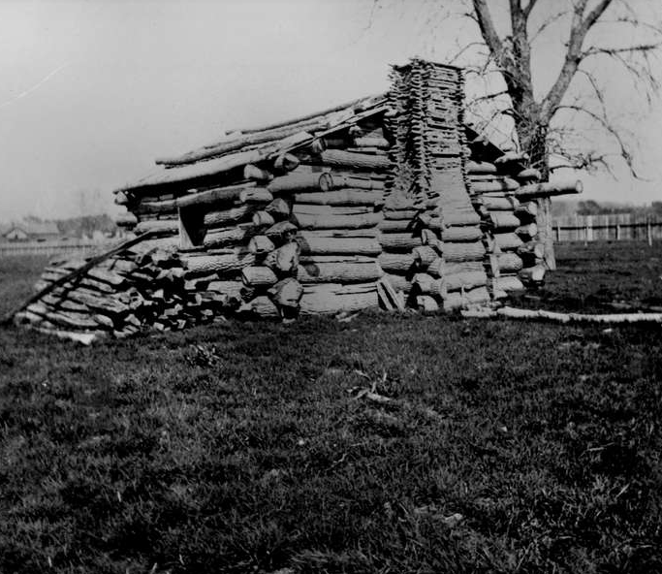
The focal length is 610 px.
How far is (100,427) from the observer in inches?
233

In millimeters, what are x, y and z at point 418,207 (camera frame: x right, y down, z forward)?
(1865, -1707, 12940)

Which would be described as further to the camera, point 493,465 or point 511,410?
point 511,410

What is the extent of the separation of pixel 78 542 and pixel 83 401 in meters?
2.95

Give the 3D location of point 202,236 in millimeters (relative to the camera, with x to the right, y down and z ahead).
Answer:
(-3137, -1240, 14907)

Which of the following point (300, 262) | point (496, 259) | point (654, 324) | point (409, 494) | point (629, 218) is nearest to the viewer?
point (409, 494)

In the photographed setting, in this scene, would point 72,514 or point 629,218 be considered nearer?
point 72,514

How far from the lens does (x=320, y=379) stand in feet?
22.5

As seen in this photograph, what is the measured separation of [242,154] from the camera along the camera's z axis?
12.4m

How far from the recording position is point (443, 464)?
4.83 m

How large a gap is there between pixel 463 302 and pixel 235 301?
5171 mm

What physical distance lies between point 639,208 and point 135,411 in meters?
49.4

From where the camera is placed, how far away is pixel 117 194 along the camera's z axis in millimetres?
16814

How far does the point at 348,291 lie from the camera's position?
12432 mm

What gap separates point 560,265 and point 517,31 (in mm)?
9897

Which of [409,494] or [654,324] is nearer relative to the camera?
[409,494]

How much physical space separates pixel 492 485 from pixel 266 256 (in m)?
7.17

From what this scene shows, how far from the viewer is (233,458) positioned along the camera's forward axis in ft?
16.7

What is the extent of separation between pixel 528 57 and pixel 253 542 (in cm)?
1744

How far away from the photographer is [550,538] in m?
3.77

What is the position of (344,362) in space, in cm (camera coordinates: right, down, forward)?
(17, 93, 751)

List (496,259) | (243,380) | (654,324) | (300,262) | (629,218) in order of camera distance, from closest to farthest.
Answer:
(243,380) < (654,324) < (300,262) < (496,259) < (629,218)

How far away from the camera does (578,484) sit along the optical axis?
14.4 ft
